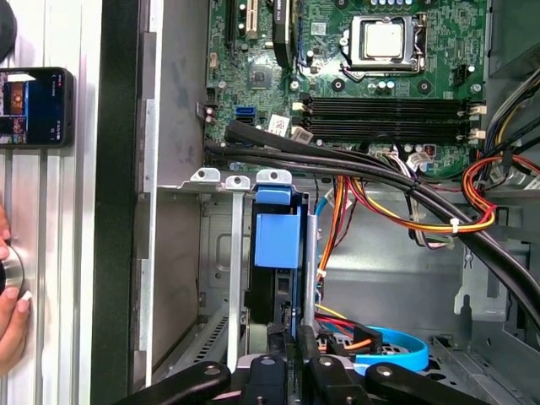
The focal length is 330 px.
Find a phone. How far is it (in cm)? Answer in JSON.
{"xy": [36, 94], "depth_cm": 32.9}
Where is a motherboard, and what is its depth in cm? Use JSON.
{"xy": [372, 75], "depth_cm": 29.6}
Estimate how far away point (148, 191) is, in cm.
15.9
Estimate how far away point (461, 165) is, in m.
0.291
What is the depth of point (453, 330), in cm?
30.8
